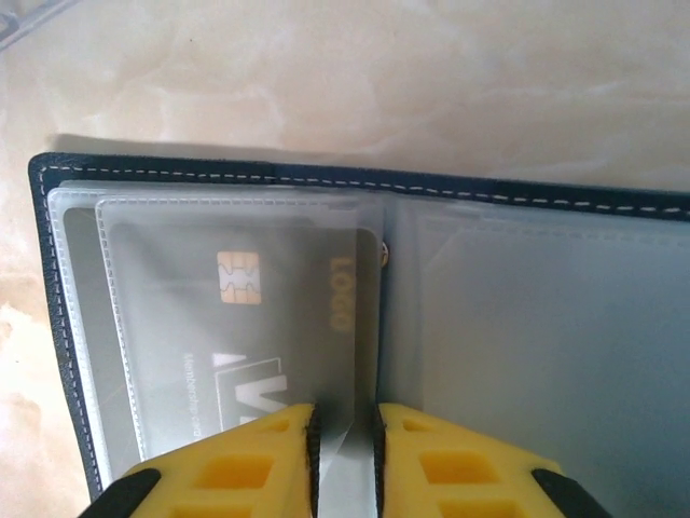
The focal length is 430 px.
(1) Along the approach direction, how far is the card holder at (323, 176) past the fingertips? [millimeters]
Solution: Approx. 15 mm.
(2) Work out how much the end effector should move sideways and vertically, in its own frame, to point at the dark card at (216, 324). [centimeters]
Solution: Aligning the claw with the dark card at (216, 324) in the tool frame takes 2.8 cm to the left and 2.2 cm up.
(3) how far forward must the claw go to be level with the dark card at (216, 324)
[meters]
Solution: Roughly 0.006 m ahead of the tips.
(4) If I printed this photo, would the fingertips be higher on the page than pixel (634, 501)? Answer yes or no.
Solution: Yes.
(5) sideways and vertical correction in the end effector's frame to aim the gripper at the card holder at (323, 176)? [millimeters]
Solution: The gripper should go 5 mm to the left and 51 mm up.
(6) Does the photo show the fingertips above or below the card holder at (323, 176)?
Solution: In the photo, the fingertips are below the card holder at (323, 176).
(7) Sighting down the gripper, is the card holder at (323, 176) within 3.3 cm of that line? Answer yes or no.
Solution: no
